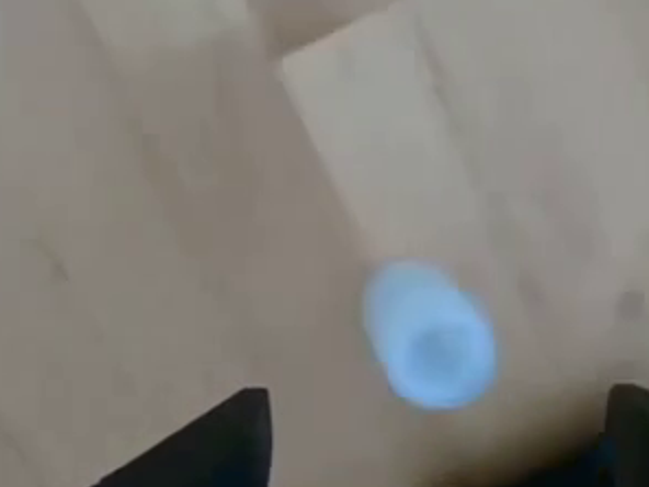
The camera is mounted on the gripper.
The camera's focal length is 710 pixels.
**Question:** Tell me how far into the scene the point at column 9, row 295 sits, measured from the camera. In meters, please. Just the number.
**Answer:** 0.251

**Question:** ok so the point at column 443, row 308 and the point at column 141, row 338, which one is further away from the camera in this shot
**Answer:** point at column 141, row 338

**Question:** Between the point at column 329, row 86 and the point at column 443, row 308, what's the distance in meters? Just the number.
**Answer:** 0.087

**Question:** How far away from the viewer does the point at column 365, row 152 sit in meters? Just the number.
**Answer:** 0.247

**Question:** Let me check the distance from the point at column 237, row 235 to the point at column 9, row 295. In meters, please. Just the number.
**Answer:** 0.080

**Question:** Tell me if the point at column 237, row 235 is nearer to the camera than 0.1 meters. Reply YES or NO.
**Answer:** NO

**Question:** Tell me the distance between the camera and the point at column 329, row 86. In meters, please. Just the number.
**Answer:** 0.242

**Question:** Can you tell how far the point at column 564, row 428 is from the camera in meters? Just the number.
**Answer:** 0.271

